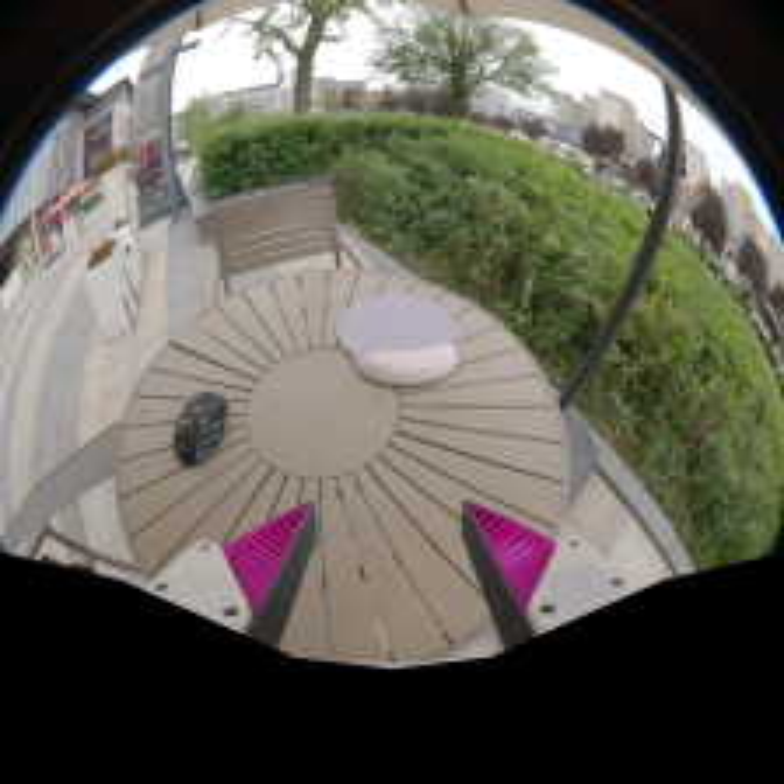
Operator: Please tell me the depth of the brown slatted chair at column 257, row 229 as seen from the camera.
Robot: About 94.7 cm.
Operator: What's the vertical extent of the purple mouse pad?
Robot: It's 2.7 cm tall.
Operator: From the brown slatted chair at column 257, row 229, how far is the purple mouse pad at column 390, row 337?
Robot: Just about 80.7 cm.
